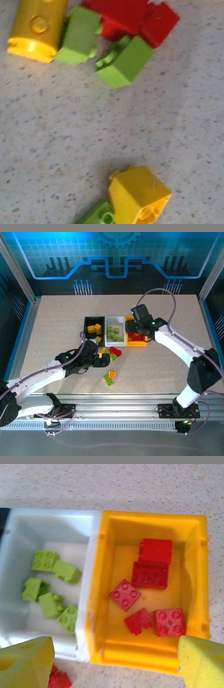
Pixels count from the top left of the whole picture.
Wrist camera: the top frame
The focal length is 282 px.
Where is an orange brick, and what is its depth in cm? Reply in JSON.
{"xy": [139, 200], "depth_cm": 18.1}
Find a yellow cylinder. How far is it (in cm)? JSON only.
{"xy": [39, 19], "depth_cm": 17.8}
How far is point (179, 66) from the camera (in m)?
0.244
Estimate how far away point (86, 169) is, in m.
0.208
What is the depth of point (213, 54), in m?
0.257
